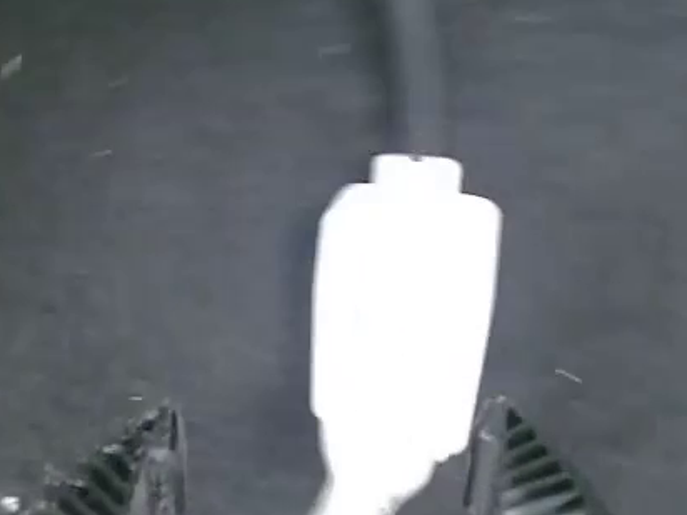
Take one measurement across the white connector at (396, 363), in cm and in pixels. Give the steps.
Actual size: about 3.4 cm
Opposite edges: (310, 355), (481, 372)
Size in the image = sqrt((481 - 310)^2 + (372 - 355)^2) = 172 px
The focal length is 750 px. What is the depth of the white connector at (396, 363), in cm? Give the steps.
Distance from the camera = focal length * actual size / size in the image = 750 * 3.4 / 172 = 14.8 cm
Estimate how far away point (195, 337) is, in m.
0.173
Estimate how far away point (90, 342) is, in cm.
17.6
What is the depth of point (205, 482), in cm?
19.4
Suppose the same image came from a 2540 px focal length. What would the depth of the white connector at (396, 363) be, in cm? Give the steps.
Distance from the camera = focal length * actual size / size in the image = 2540 * 3.4 / 172 = 50.2 cm
